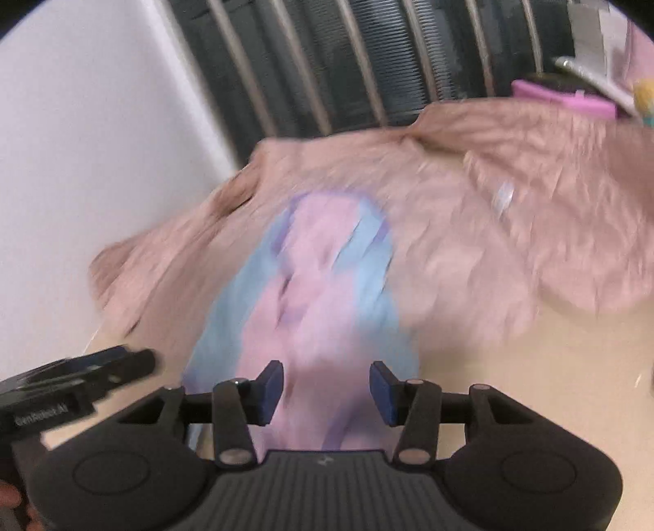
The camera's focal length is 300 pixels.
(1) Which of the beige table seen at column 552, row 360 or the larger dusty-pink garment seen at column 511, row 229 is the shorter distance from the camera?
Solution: The beige table.
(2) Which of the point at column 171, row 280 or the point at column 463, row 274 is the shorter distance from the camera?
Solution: The point at column 463, row 274.
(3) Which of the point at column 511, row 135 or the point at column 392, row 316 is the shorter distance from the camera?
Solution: The point at column 392, row 316.
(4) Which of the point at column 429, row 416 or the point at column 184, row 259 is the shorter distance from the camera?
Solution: The point at column 429, row 416.
